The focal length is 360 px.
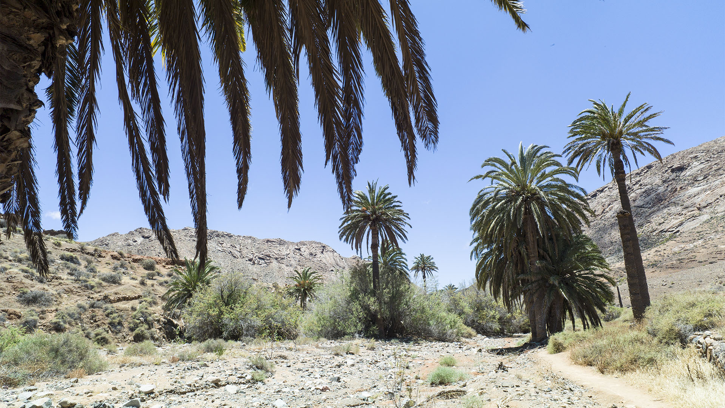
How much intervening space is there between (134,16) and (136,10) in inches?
2.1

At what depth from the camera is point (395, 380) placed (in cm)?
917

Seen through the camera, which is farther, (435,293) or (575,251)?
(435,293)

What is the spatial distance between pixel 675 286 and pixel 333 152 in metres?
53.7

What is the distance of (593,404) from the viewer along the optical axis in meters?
6.95

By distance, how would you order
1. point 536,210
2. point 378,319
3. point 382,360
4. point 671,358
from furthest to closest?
point 378,319, point 536,210, point 382,360, point 671,358

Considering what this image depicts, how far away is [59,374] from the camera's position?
9812 millimetres

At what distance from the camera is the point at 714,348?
773 cm

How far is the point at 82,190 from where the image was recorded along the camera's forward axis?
4.00 m

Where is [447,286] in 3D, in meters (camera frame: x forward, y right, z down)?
(55.31, 13.02, 12.73)

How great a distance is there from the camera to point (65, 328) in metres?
25.4

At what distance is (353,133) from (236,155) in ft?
4.27

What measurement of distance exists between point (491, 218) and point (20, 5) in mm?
21754

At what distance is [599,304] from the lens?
20.4m

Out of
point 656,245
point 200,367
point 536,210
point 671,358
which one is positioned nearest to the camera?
point 671,358

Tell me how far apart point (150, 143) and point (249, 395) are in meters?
7.45

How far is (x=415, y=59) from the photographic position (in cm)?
346

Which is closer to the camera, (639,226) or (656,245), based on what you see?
(656,245)

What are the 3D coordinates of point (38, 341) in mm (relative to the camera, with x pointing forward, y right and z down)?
(10781, -9706, 4110)

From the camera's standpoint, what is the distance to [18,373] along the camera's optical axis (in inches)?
344

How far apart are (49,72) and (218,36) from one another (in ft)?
4.06

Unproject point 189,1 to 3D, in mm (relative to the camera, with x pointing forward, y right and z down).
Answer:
(2904, -1396, -1634)

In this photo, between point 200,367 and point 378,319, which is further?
point 378,319
